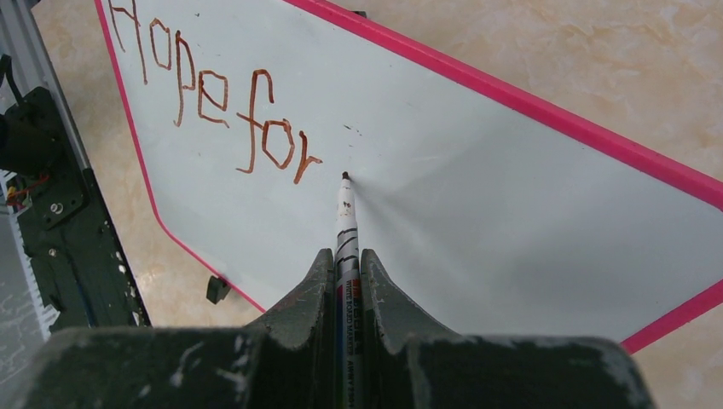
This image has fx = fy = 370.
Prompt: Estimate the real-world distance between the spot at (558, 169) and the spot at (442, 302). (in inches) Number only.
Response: 3.9

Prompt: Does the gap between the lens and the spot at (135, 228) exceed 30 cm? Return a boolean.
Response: true

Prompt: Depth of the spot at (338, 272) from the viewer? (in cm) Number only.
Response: 11.7

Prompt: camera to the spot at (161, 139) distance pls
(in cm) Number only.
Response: 28.0

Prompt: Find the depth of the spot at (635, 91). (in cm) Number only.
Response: 32.8

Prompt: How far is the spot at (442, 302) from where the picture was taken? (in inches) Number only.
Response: 7.8

